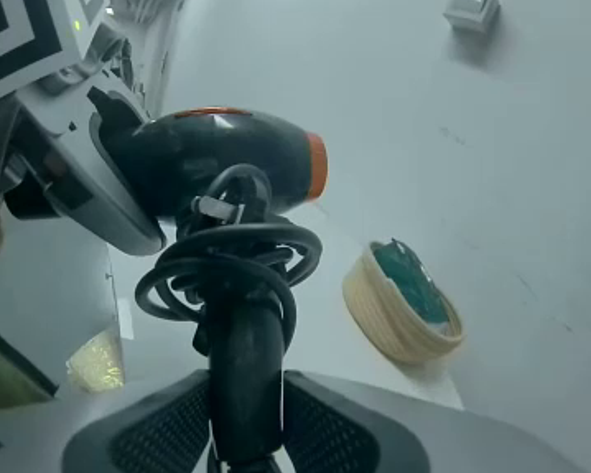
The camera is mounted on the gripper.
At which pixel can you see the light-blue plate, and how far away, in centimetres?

I'd need a view that shows the light-blue plate, and this one doesn't.

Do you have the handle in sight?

Yep

